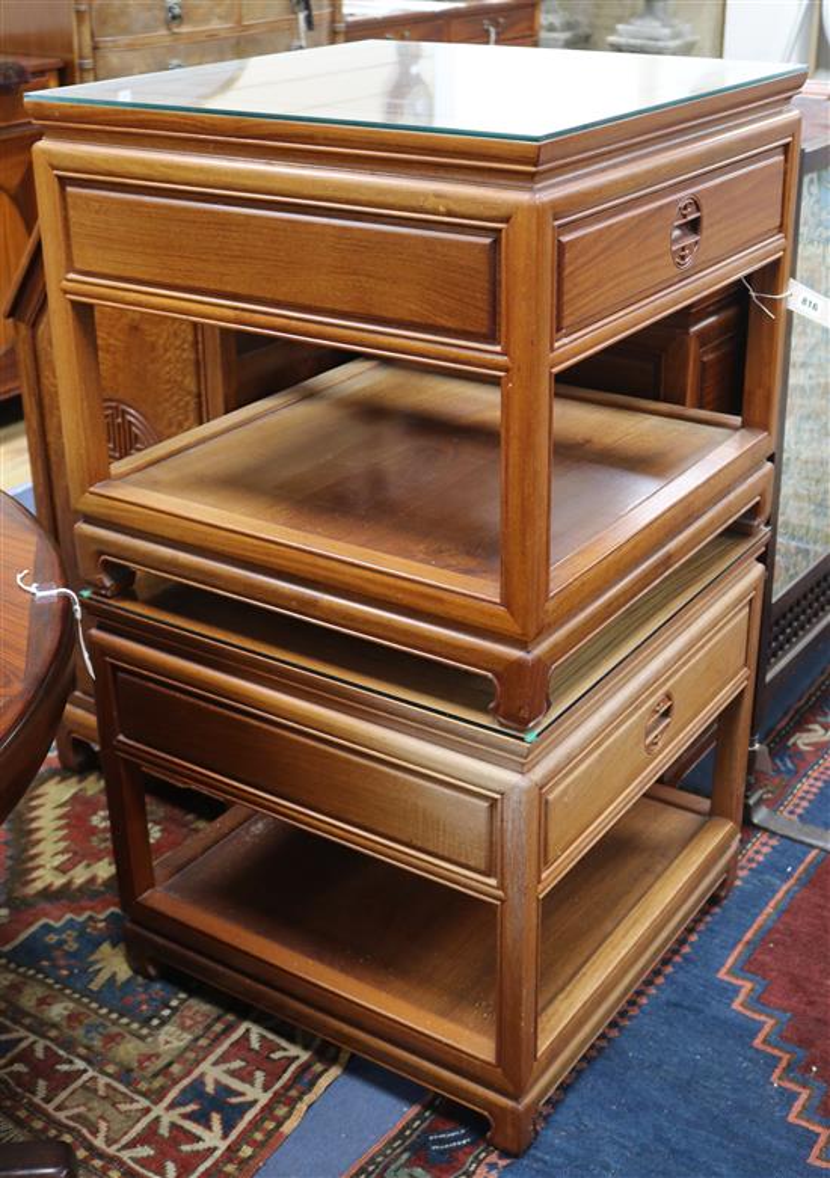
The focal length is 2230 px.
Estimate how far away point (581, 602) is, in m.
2.257
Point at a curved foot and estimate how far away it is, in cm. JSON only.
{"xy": [522, 693], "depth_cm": 219.4}
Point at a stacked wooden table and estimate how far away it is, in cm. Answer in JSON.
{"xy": [424, 525], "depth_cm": 237.4}
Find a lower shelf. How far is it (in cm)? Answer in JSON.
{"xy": [432, 925], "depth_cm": 264.0}
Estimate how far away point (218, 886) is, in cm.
272.3
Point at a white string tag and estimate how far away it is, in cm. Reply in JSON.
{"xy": [53, 596], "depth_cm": 208.2}
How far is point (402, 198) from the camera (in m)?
2.075
